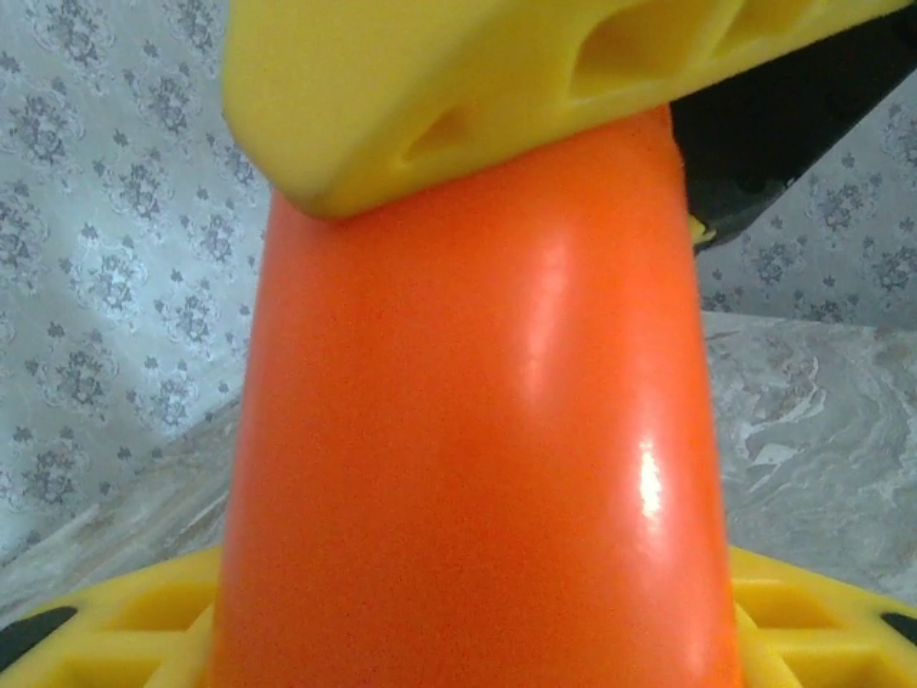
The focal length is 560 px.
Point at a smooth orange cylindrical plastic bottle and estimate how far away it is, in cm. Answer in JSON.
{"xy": [476, 500], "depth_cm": 4.7}
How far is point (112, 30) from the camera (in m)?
0.479
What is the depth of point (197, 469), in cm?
50.7
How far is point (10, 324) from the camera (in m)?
0.436
